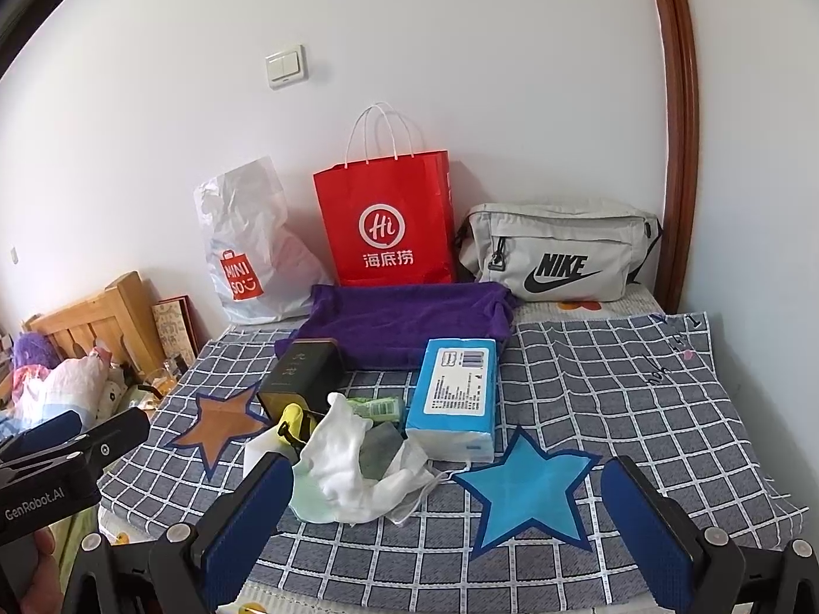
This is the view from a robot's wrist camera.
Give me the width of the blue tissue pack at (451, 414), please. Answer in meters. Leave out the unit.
0.09
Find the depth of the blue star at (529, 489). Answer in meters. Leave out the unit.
0.35
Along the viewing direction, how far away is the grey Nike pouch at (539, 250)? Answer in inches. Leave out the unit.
24
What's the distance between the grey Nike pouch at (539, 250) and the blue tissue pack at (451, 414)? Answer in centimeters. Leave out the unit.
38
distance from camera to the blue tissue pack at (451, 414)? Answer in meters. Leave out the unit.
0.38
